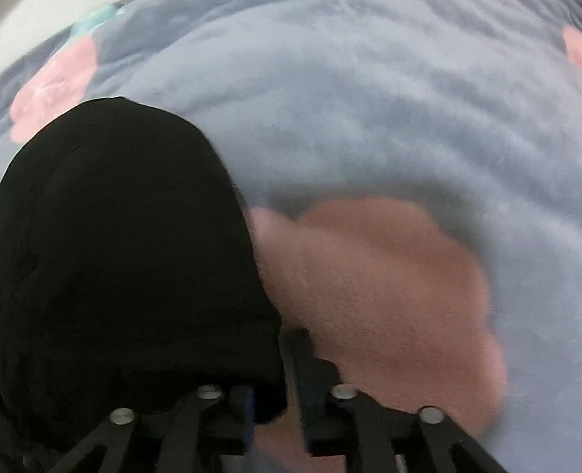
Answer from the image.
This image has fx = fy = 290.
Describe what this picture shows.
A dark gripper at the bottom edge is at a smooth black object, which lies on a soft grey-blue fabric with pinkish-brown patches.

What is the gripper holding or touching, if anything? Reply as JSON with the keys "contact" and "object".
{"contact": true, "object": "black object"}

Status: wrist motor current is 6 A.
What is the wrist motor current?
The wrist motor current is 6 A.

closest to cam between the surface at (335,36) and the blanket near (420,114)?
blanket near (420,114)

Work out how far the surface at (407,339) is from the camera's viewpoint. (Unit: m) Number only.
0.099

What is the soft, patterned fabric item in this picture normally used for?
Keeping warm

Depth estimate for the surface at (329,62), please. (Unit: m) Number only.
0.156

